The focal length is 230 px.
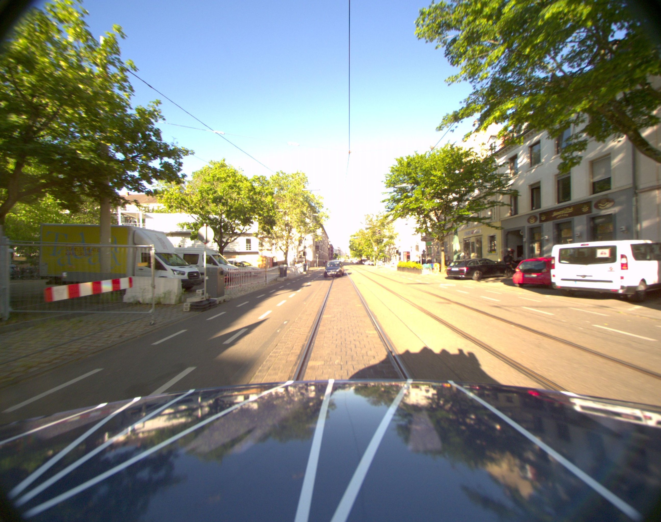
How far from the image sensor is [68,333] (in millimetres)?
5790

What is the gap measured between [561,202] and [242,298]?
20.8 m

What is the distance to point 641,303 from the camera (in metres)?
7.13

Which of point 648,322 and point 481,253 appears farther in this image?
point 481,253

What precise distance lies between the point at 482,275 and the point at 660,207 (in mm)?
7748

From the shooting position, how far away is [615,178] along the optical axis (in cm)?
1205

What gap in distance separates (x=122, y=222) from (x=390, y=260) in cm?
7216

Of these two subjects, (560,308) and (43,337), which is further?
(560,308)

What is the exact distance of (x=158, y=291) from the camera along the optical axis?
8862 mm

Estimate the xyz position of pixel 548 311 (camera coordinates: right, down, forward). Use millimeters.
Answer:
(6921, 1524, 7427)

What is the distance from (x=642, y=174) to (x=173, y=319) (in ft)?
68.5

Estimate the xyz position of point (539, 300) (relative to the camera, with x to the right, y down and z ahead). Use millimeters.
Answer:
(8286, 1464, 9257)

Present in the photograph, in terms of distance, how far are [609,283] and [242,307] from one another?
1226 centimetres

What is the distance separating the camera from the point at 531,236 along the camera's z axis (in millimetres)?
17496

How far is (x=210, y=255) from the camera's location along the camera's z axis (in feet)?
55.9

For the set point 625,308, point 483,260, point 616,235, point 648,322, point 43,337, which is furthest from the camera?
point 483,260

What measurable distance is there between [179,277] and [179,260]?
1.94 meters

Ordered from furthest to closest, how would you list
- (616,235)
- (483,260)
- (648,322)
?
(483,260), (616,235), (648,322)

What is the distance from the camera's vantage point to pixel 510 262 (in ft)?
61.5

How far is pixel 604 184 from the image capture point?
13628 mm

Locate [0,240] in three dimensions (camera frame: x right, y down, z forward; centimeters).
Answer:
(-831, -58, 583)

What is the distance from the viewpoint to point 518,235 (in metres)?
20.1

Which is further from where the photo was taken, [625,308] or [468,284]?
[468,284]
